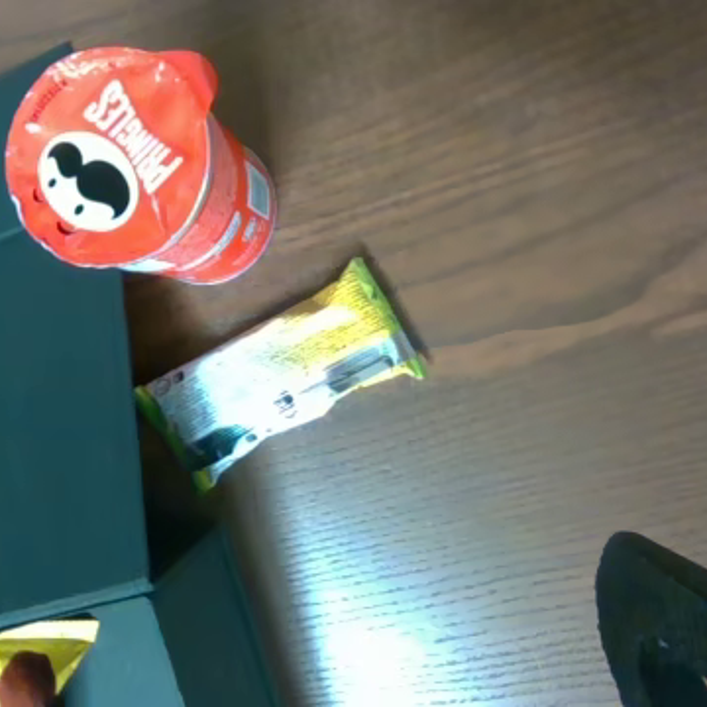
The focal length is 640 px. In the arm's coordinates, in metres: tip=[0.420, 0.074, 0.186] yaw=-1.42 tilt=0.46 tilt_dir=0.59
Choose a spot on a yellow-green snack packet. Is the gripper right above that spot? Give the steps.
Yellow-green snack packet: pixel (326, 350)
Spot straight below the gripper: (371, 422)
Error right in the image: about -0.016 m
Error up in the image: about 0.033 m
Image right, in the arm's axes = (cos(yaw), sin(yaw)) = (cos(-1.42), sin(-1.42)) = (0.150, -0.989)
Image up, in the arm's axes = (-sin(yaw), cos(yaw)) = (0.989, 0.150)
Move = error right * image right + error up * image up = -0.016 * (0.150, -0.989) + 0.033 * (0.989, 0.150) = (0.030, 0.021) m
Target = tip + move = (0.420, 0.074) + (0.030, 0.021) = (0.450, 0.095) m
Length of the move = sqrt(0.030^2 + 0.021^2) = 0.037 m
Lined up (within 0.02 m)? 0.037 >= 0.02, so no
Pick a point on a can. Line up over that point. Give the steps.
Can: pixel (142, 193)
Spot straight below the gripper: (371, 422)
Error right in the image: about -0.064 m
Error up in the image: about 0.083 m
Image right, in the arm's axes = (cos(yaw), sin(yaw)) = (cos(-1.42), sin(-1.42)) = (0.150, -0.989)
Image up, in the arm's axes = (-sin(yaw), cos(yaw)) = (0.989, 0.150)
Move = error right * image right + error up * image up = -0.064 * (0.150, -0.989) + 0.083 * (0.989, 0.150) = (0.072, 0.076) m
Target = tip + move = (0.420, 0.074) + (0.072, 0.076) = (0.492, 0.150) m
Length of the move = sqrt(0.072^2 + 0.076^2) = 0.105 m
Lined up already (within 0.02 m)? 0.105 >= 0.02, so no
